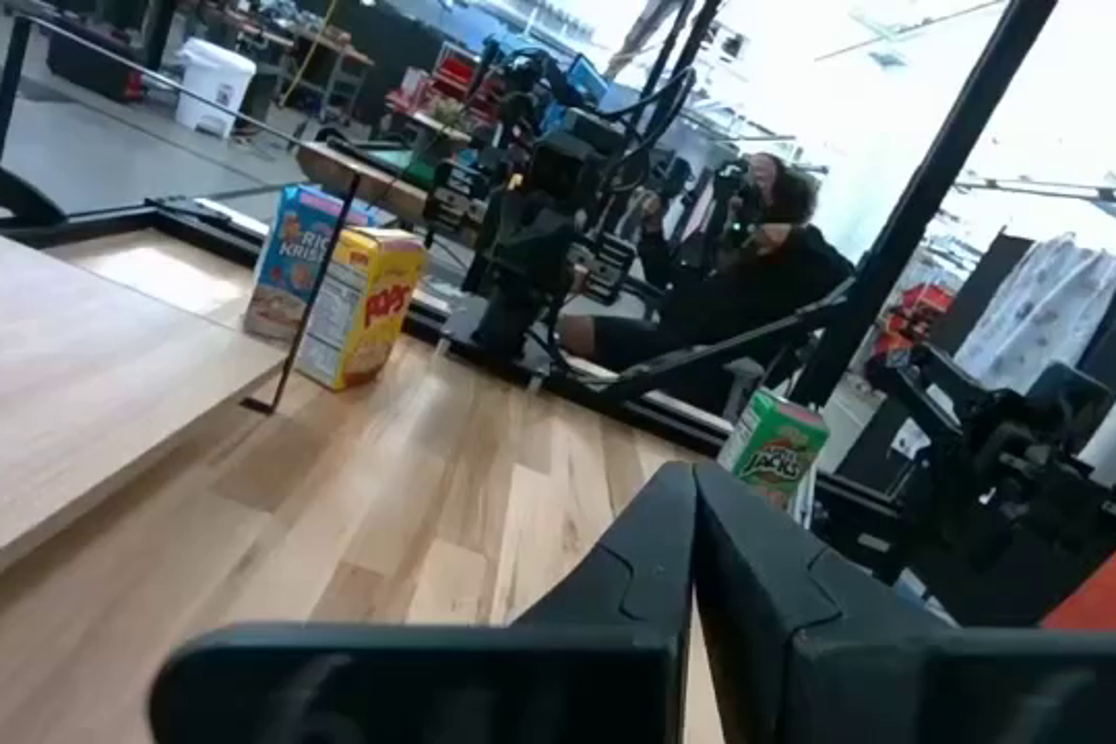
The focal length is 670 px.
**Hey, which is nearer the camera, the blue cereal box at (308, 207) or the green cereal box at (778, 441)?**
the blue cereal box

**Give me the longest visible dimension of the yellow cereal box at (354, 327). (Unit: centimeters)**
13.5 cm

